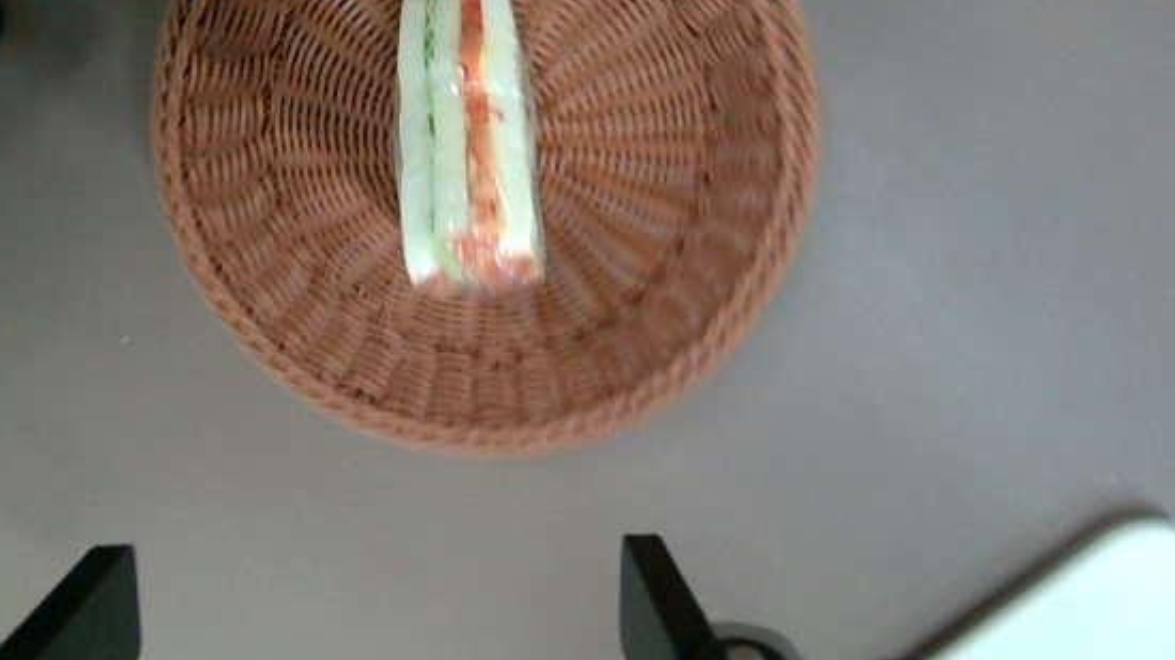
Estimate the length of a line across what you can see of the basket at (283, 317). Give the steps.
Real span ≈ 29.1 cm
Edges: (152, 119), (817, 119)
Span in the image = 817 − 152 = 665 px
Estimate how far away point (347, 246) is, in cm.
42.7
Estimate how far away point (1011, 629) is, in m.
0.472
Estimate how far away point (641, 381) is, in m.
0.396
